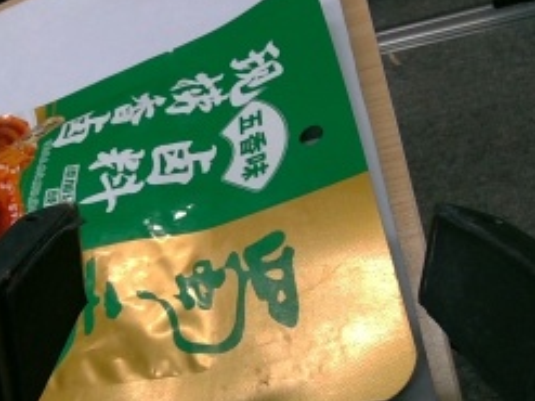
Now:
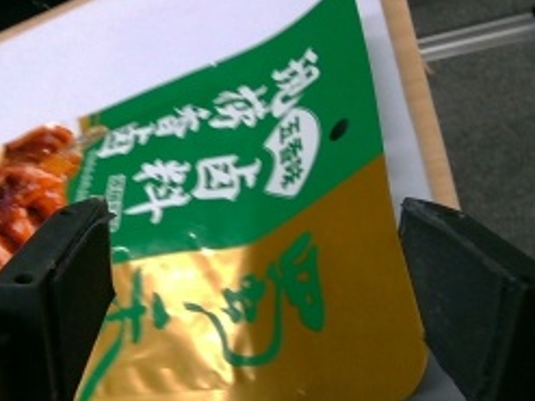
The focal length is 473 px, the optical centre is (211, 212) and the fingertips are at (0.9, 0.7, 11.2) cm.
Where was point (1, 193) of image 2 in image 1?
out of view
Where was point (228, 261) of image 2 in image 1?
[181, 246]
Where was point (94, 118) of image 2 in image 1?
[50, 108]
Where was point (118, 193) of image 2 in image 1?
[71, 183]
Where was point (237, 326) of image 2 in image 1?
[190, 312]
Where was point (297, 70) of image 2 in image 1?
[258, 62]
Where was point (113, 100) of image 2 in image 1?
[70, 90]
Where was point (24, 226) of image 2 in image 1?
out of view
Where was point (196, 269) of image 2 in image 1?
[148, 257]
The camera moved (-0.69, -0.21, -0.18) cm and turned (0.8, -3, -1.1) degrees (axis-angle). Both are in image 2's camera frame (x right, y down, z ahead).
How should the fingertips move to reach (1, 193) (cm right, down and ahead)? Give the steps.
Match in image 1: out of view, so can't triangulate
Depth by eye ~ 22.2 cm
Right of the camera = (x - centre x) * depth / focal length = (1 - 211) * 22.2 / 473 = -9.9 cm
Down from the camera = (y - centre y) * depth / focal length = (193 - 212) * 22.2 / 473 = -0.9 cm
Offset = (right, down, depth) - fingertips = (-9.9, -0.9, 22.2) - (0.9, 0.7, 11.2) = (-10.8, -1.6, 11.0) cm
Between the fingers? no
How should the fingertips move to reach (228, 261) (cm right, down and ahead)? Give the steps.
Match in image 1: (181, 246)
Lens distortion: small
Corrected for the turn = (181, 246) rotated by (-0.8, 3, 1.1) degrees = (205, 252)
Parallax in x = 205 - 228 = -23 px
Pixels from centre = 205 - 211 = -6 px
Depth = (focal length * move right - pixels from centre * move ahead) / parallax = (473 * (-0.69) - (-6) * (-0.18)) / (-23) = (-326.37 - 1.08) / (-23) = -327.45 / (-23) = 14.2 cm
Right of the camera = (x - centre x) * depth / focal length = (228 - 211) * 14.2 / 473 = 0.5 cm
Down from the camera = (y - centre y) * depth / focal length = (261 - 212) * 14.2 / 473 = 1.5 cm
Offset = (right, down, depth) - fingertips = (0.5, 1.5, 14.2) - (0.9, 0.7, 11.2) = (-0.4, 0.8, 3.0) cm
Between the fingers? no
